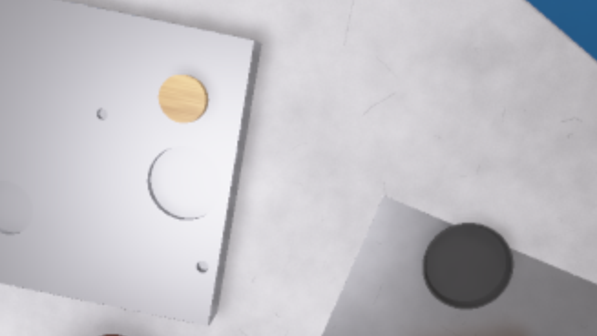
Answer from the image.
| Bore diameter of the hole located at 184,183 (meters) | 0.047 |
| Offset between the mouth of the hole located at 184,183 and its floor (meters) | 0.006 |
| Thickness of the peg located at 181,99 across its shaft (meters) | 0.028 |
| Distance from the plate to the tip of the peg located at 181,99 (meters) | 0.007 |
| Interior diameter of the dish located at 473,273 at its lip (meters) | 0.057 |
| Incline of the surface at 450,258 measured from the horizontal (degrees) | 0 |
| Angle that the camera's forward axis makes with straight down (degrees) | 10 |
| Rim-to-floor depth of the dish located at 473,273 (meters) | 0.007 |
